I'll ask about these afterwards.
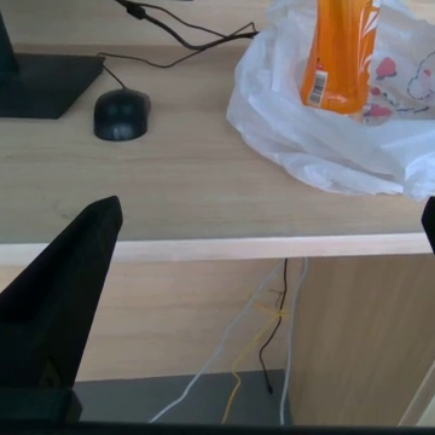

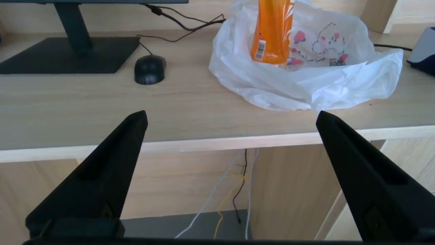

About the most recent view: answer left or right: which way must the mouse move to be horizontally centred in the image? right
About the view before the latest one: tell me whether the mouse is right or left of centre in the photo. left
